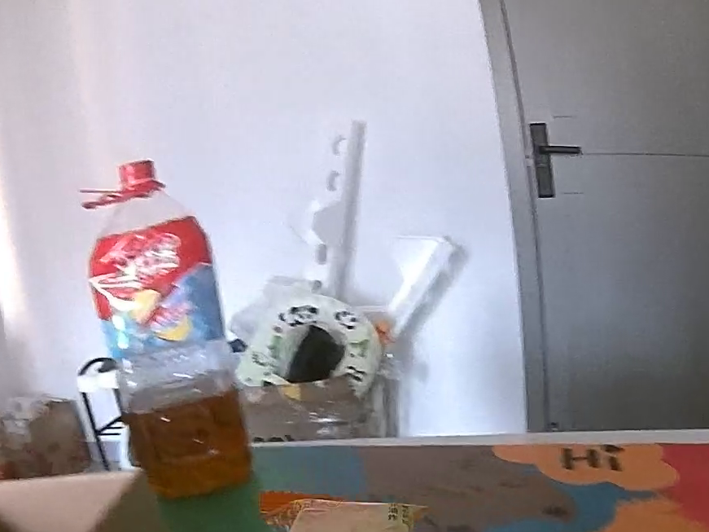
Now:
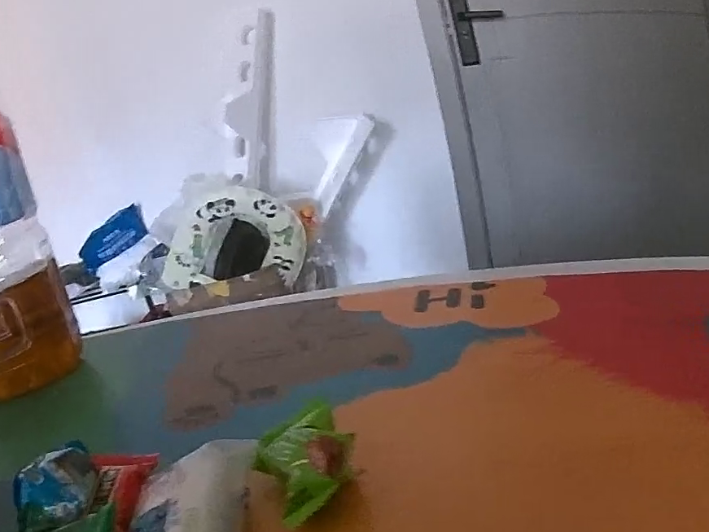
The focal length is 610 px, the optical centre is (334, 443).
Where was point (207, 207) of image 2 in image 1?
[291, 311]
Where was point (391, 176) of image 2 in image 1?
[460, 298]
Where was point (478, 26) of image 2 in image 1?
[555, 160]
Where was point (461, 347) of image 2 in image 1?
[613, 505]
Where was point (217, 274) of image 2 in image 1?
[290, 377]
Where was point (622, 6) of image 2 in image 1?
[688, 149]
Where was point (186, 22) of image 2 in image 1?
[280, 123]
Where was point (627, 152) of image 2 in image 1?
[681, 291]
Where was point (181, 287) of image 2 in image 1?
[253, 385]
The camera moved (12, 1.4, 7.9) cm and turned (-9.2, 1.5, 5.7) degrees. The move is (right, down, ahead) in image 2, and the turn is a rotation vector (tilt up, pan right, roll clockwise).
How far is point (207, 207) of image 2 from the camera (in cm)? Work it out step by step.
In image 1: (291, 311)
Lens distortion: too large to triangulate
Depth by eye ~ 151.9 cm
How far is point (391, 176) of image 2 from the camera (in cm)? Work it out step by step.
In image 1: (460, 298)
Lens distortion: too large to triangulate
Depth by eye ~ 169.5 cm
